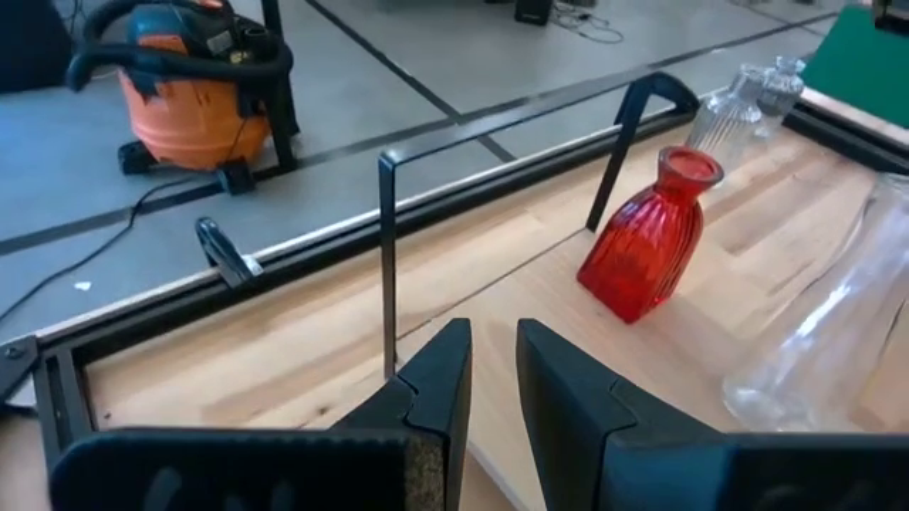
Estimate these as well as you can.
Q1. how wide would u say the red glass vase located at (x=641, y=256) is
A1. Roughly 5.6 centimeters

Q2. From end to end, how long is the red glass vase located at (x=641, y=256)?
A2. Roughly 11.6 centimeters

